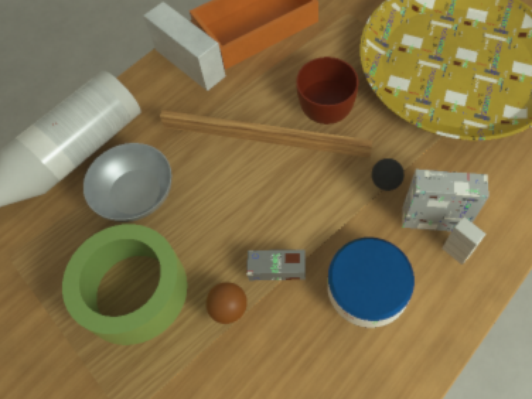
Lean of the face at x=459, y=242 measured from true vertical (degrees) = 0
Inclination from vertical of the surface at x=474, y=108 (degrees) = 90
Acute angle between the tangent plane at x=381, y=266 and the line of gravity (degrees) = 90
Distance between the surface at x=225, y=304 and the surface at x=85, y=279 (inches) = 5.5
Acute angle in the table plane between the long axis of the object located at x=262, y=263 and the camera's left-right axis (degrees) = 1
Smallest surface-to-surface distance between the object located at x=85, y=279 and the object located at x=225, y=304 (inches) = 1.0
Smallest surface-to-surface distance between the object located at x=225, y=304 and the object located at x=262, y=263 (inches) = 0.5
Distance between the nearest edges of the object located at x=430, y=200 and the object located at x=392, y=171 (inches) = 0.7
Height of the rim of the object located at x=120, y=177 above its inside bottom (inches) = 1.1
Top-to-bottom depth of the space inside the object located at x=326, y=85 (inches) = 1.5
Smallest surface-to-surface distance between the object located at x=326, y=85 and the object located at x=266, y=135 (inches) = 1.0
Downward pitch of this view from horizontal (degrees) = 64
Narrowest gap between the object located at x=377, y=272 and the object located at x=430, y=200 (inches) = 1.4
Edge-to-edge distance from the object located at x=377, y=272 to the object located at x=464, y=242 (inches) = 1.9
